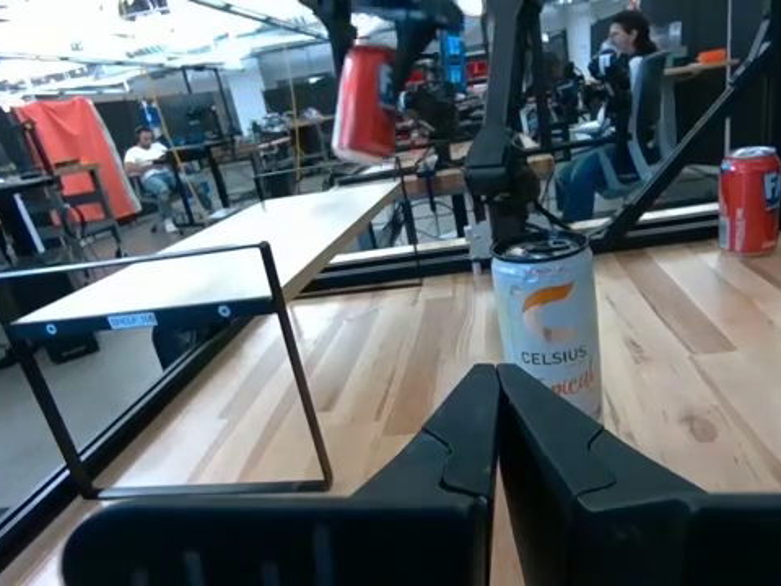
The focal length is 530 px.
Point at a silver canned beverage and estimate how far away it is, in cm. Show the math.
Location: (542, 261)
Edges: (502, 333), (595, 322)
Size in the image = sqrt((595 - 502)**2 + (333 - 322)**2) = 94 px
Real size ~ 5.4 cm
Depth = focal length * real size / size in the image = 530 * 5.4 / 94 = 30.4 cm
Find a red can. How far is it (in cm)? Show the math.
Location: (752, 168)
Edges: (750, 147), (750, 254)
Size in the image = 254 - 147 = 107 px
Real size ~ 13.0 cm
Depth = focal length * real size / size in the image = 530 * 13.0 / 107 = 64.4 cm
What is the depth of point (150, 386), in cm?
53.7
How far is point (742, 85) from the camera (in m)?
0.659
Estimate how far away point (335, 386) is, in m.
0.508
